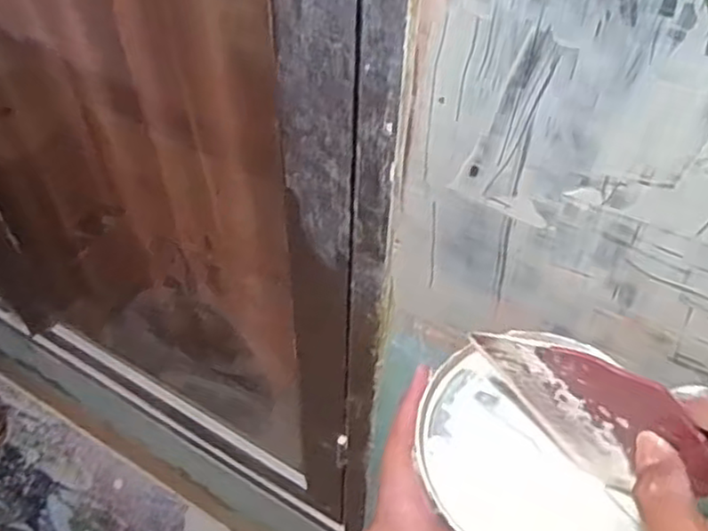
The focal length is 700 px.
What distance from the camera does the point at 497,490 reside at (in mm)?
409

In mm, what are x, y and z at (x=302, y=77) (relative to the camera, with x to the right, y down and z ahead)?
(-37, -135, 506)

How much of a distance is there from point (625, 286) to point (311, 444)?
0.607m

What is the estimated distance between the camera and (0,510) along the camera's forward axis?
1.487 m

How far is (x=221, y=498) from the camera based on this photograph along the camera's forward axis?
1.400 m

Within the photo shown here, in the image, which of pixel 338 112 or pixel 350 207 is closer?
pixel 338 112

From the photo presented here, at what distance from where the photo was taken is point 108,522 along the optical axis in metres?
1.465

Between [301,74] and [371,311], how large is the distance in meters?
0.235

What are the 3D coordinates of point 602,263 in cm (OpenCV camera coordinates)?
(16.1, -0.1, 46.0)

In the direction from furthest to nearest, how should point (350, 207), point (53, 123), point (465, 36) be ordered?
point (53, 123) → point (350, 207) → point (465, 36)

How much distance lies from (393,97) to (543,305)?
186 mm

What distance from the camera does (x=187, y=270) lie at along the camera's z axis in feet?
5.895

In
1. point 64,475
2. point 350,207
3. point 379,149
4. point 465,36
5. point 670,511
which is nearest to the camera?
point 670,511

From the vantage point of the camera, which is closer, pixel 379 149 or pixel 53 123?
pixel 379 149

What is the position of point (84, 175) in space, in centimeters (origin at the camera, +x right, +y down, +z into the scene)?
(-56.8, -18.9, 146.2)

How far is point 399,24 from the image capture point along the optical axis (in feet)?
1.386

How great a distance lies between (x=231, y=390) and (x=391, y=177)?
51.38 inches

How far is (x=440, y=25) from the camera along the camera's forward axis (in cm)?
40.6

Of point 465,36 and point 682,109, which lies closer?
point 682,109

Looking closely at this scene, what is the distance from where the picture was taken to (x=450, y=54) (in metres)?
0.416

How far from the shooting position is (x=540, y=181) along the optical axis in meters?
0.443

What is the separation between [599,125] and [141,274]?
1537mm

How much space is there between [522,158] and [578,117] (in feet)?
0.160
